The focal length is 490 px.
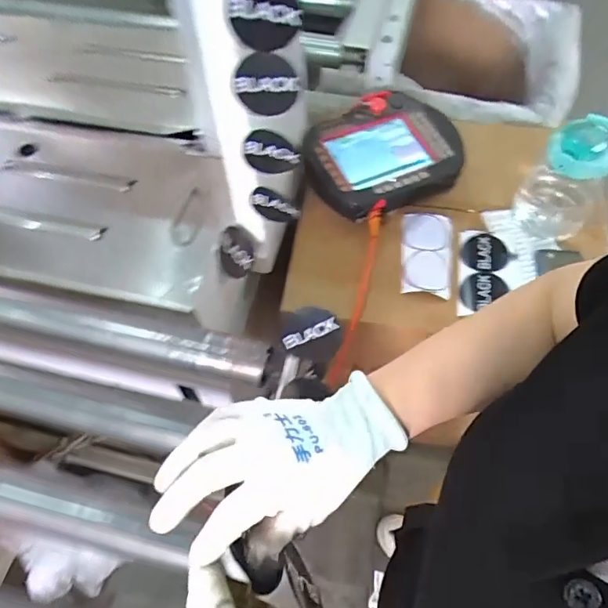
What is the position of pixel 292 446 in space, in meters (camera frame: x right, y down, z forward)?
(-0.007, 0.089, 0.309)

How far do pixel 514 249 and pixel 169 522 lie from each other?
0.748 meters

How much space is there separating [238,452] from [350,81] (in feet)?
3.353

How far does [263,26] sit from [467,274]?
20.14 inches

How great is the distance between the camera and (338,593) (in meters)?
1.117

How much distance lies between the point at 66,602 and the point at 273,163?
1086 millimetres

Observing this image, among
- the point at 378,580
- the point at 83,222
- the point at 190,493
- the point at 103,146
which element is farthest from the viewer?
the point at 103,146

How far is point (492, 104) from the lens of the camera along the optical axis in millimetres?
1156

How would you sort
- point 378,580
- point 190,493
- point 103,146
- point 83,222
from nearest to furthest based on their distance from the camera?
point 190,493
point 378,580
point 83,222
point 103,146

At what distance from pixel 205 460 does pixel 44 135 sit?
2.569 ft

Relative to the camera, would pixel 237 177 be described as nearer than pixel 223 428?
No

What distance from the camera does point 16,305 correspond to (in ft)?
2.183

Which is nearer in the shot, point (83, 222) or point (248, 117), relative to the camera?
point (248, 117)

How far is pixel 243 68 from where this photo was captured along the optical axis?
1.833 feet

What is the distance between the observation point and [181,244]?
0.728 metres

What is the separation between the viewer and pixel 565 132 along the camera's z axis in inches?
31.22

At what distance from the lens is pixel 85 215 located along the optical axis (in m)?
0.755

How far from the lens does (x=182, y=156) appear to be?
0.805m

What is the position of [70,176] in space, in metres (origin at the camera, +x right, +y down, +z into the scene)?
(-0.374, -0.204, 0.793)

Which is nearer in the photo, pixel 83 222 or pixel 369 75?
pixel 83 222

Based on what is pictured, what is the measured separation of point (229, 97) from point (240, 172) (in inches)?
4.63

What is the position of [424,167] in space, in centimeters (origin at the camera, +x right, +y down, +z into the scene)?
(21.8, -24.8, 89.7)

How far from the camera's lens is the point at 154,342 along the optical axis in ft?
2.096
